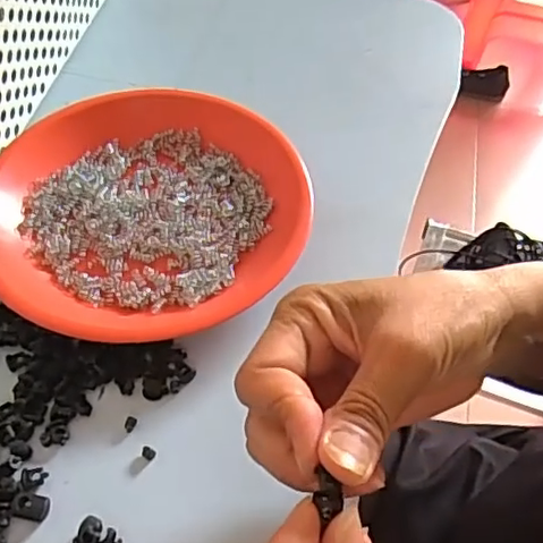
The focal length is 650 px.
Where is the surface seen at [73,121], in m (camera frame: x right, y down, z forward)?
(-0.134, -0.102, 0.422)

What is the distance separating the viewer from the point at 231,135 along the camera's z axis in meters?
0.426

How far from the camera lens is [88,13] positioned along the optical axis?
1.642 ft

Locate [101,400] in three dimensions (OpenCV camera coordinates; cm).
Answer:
(-8.7, 6.4, 33.0)

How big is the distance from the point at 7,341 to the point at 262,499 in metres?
0.157

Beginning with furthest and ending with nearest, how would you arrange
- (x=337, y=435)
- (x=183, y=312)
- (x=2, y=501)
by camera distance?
1. (x=183, y=312)
2. (x=2, y=501)
3. (x=337, y=435)

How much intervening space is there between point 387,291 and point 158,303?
14.8 centimetres

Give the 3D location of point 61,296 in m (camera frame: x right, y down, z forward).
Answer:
(-0.118, 0.013, 0.357)

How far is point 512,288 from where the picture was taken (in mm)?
282

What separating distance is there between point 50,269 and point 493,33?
1419mm

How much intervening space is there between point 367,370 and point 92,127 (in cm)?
27.7

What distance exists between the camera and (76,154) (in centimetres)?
42.2

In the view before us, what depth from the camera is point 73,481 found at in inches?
11.97

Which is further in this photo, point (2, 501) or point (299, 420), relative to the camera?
point (2, 501)

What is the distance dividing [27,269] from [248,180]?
0.476 ft

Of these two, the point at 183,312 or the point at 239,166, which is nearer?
the point at 183,312

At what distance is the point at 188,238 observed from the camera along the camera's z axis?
1.267ft

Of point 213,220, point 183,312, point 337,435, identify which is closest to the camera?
point 337,435

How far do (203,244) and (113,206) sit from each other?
6.3cm

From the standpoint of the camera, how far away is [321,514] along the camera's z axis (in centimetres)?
22.0

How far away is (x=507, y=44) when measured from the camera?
148.7 centimetres

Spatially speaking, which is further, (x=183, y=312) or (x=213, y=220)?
(x=213, y=220)

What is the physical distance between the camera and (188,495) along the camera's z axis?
0.302 meters
